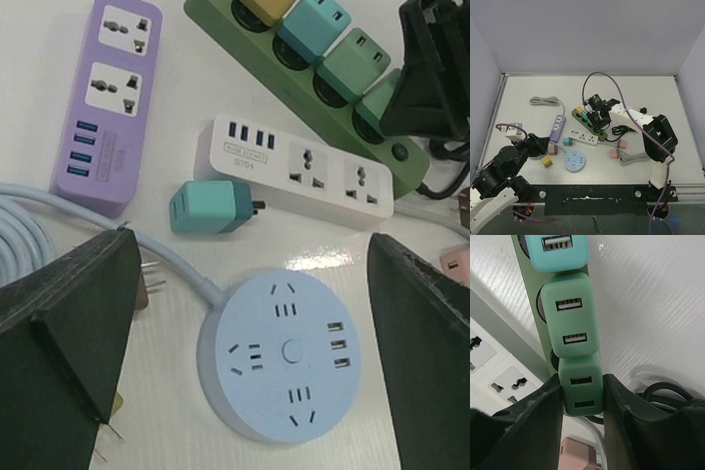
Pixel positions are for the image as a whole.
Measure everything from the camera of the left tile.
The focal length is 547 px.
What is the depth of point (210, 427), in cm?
33.6
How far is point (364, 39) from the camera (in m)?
0.420
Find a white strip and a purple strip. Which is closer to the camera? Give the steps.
White strip: at (296, 170), depth: about 40.3 cm
Purple strip: at (111, 100), depth: about 35.3 cm
Depths: 35.3 < 40.3
Closer to the camera: purple strip
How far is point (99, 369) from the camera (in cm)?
11.7
